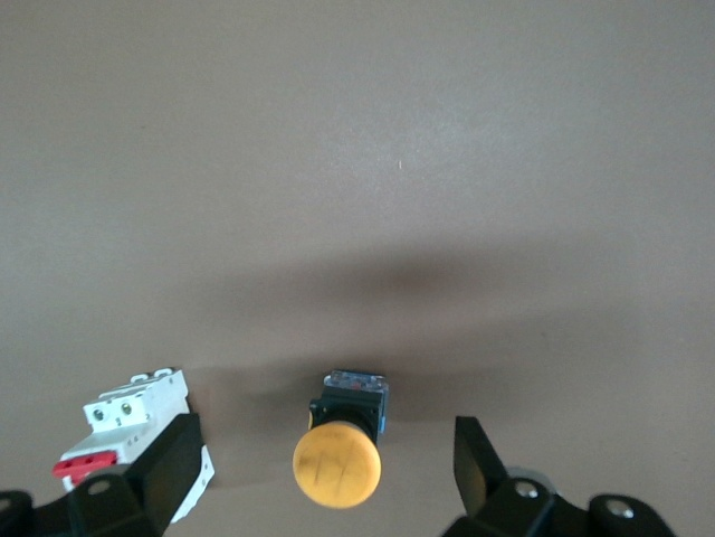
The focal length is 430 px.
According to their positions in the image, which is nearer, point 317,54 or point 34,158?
point 317,54

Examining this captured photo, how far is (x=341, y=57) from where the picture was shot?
0.777ft

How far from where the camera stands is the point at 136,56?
0.249 meters

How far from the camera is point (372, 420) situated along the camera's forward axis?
0.720ft

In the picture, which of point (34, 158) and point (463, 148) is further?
point (34, 158)

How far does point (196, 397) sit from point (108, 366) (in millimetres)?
62

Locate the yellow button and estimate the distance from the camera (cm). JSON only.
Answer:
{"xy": [336, 468], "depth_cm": 18.7}

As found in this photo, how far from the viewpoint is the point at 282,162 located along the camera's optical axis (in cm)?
24.8

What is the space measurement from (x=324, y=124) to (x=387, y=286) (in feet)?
0.323

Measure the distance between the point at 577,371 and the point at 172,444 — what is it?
21.5 centimetres

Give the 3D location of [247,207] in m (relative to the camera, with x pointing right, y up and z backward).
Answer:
(-0.066, 0.037, -0.254)

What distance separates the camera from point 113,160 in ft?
0.851

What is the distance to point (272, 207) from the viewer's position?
25.2 cm

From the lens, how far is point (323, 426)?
7.51 inches

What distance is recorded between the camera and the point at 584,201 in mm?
233

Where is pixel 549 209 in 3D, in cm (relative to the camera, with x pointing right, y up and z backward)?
(10.3, 3.3, -23.5)

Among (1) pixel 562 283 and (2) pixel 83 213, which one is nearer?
(1) pixel 562 283

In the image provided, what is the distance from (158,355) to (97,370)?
0.045 m
